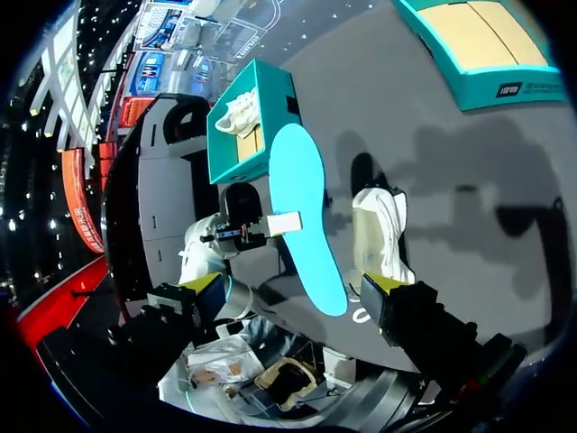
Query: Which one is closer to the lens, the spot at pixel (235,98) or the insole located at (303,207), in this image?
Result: The insole located at (303,207) is closer to the camera.
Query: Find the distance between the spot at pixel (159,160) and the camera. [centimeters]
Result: The depth is 204cm.
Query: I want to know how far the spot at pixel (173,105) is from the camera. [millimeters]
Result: 2167mm from the camera.
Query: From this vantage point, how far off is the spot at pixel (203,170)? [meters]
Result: 2.50m from the camera.
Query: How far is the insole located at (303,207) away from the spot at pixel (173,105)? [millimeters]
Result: roughly 3067mm
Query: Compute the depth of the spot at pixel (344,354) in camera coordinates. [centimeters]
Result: It's about 46cm away.
